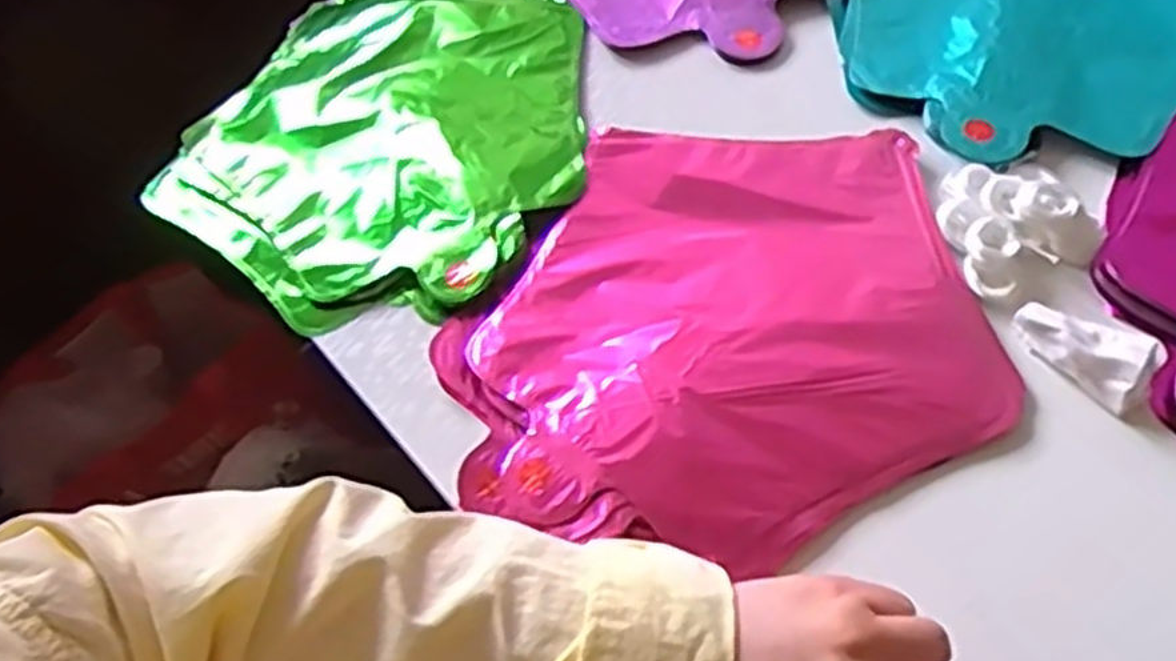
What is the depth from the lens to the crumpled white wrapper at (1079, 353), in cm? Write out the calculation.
Edges: (1021, 305), (1143, 396)
True size across the line of sight: about 6.9 cm
Size in the image = sqrt((1143 - 1021)^2 + (396 - 305)^2) = 152 px
Focal length: about 980 px
Distance = focal length * true size / size in the image = 980 * 6.9 / 152 = 44.5 cm
